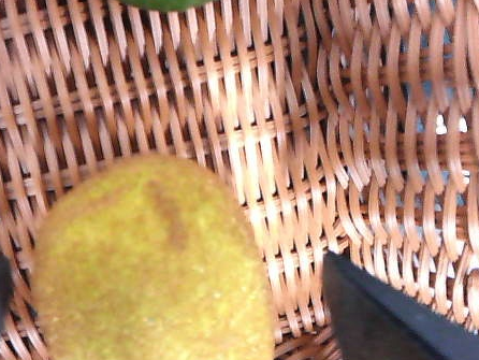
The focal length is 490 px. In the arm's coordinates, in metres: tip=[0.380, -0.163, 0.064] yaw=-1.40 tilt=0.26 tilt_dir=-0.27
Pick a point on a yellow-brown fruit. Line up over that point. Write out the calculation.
Yellow-brown fruit: pixel (151, 286)
Spot straight below the gripper: (172, 267)
Gap right in the image ≈ -0.006 m
Gap up in the image ≈ 0.004 m
Image right, in the arm's axes = (cos(yaw), sin(yaw)) = (cos(-1.40), sin(-1.40)) = (0.170, -0.985)
Image up, in the arm's axes = (-sin(yaw), cos(yaw)) = (0.985, 0.170)
Move = gap right * image right + gap up * image up = -0.006 * (0.170, -0.985) + 0.004 * (0.985, 0.170) = (0.003, 0.007) m
New position = tip + move = (0.380, -0.163) + (0.003, 0.007) = (0.383, -0.156) m
Distance to move = sqrt(0.003^2 + 0.007^2) = 0.008 m
Lined up before moving (within 0.02 m)? 0.008 < 0.02, so yes
